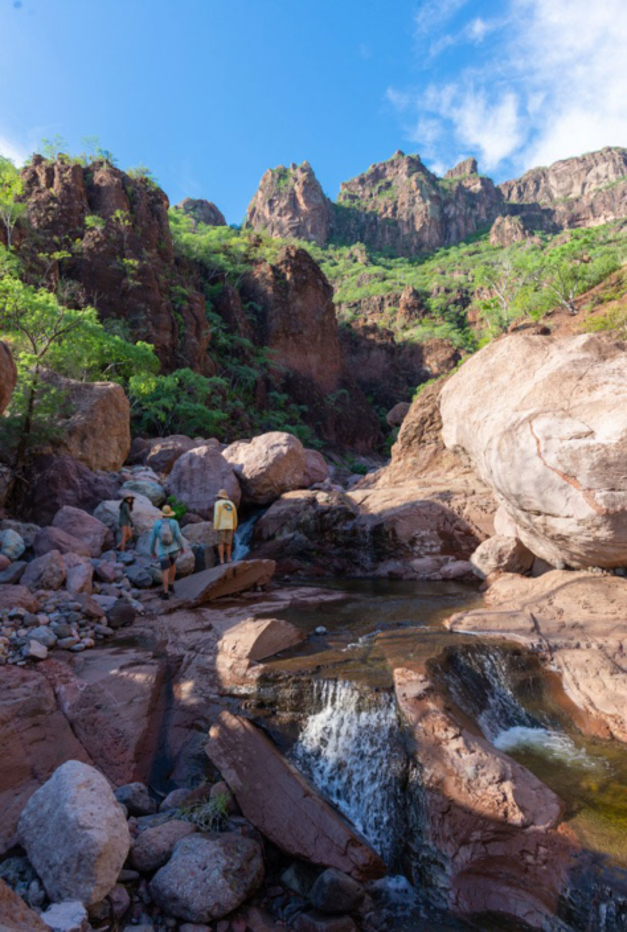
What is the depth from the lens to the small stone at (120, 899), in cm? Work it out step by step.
Edge pixels: (115, 884), (123, 916)
Actual size parallel to the image plane ≈ 21.9 cm
Apparent size = √((123 - 115)² + (916 - 884)²) = 33 px
Focal length ≈ 510 px
Depth = focal length × actual size / apparent size = 510 × 21.9 / 33 = 338.5 cm
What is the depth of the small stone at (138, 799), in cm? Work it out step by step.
Edge pixels: (126, 783), (146, 815)
Actual size parallel to the image plane ≈ 31.3 cm
Apparent size = √((146 - 126)² + (815 - 783)²) = 38 px
Depth = focal length × actual size / apparent size = 510 × 31.3 / 38 = 420.1 cm
